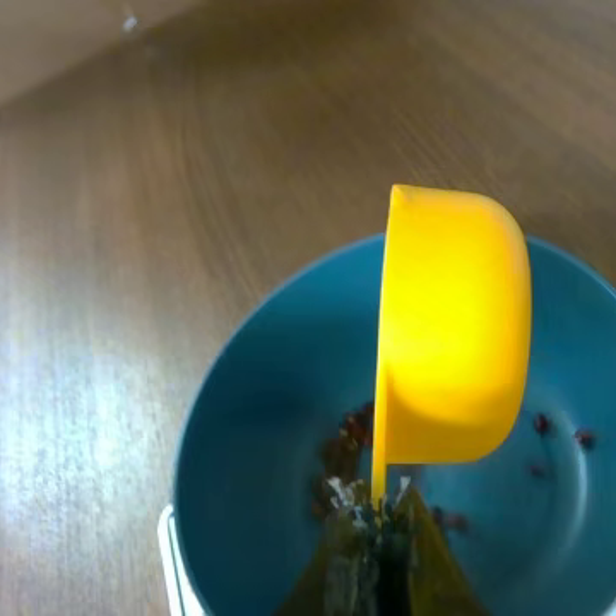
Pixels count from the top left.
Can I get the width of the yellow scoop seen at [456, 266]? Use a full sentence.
A grasp on the yellow scoop seen at [456, 266] requires a jaw opening of about 2.9 centimetres.
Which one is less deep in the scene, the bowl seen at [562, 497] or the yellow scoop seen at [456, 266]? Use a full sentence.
Measured from the camera, the closer of the bowl seen at [562, 497] and the yellow scoop seen at [456, 266] is the yellow scoop.
